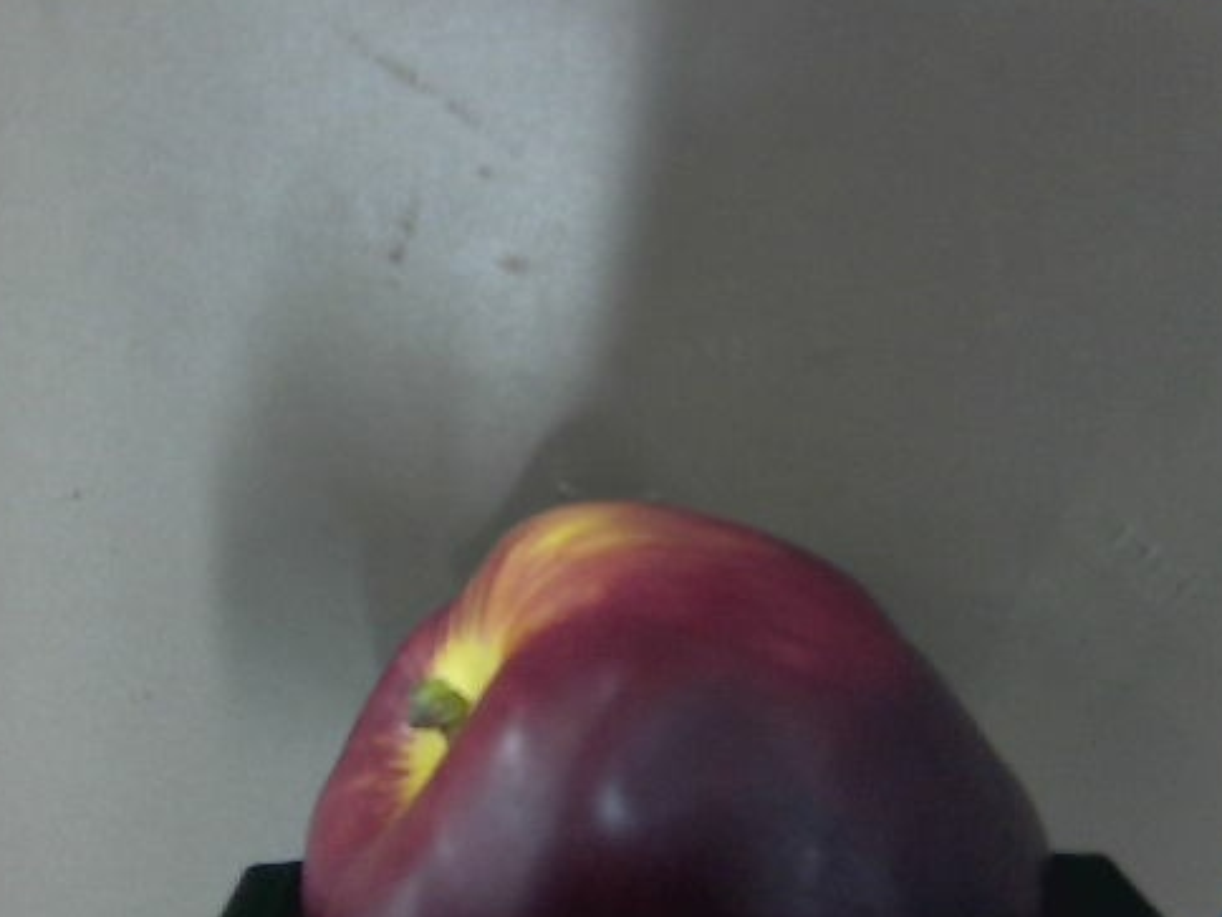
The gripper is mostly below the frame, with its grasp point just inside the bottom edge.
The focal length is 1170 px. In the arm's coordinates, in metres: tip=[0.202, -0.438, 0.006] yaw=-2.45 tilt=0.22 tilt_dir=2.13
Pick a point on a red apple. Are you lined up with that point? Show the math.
Red apple: pixel (657, 804)
Where the gripper would land: (663, 807)
Error right in the image ≈ -0.003 m
Error up in the image ≈ 0.035 m
Image right, in the arm's axes = (cos(yaw), sin(yaw)) = (cos(-2.45), sin(-2.45)) = (-0.770, -0.638)
Image up, in the arm's axes = (-sin(yaw), cos(yaw)) = (0.638, -0.770)
Move = error right × image right + error up × image up = -0.003 × (-0.770, -0.638) + 0.035 × (0.638, -0.770) = (0.025, -0.025) m
New position = tip + move = (0.202, -0.438) + (0.025, -0.025) = (0.227, -0.463) m
Length of the move = √(0.025² + (-0.025)²) = 0.035 m
Lined up (within 0.02 m)? 0.035 ≥ 0.02, so no
